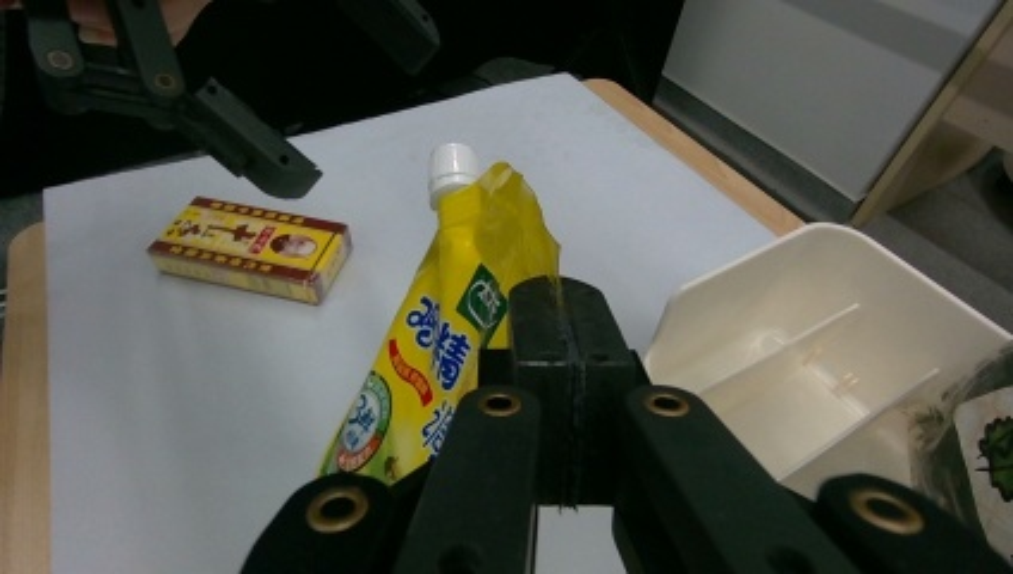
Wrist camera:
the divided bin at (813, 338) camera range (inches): 11.1
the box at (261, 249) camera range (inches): 13.7
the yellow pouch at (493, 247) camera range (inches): 6.8
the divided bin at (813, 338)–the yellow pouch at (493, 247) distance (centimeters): 20.8
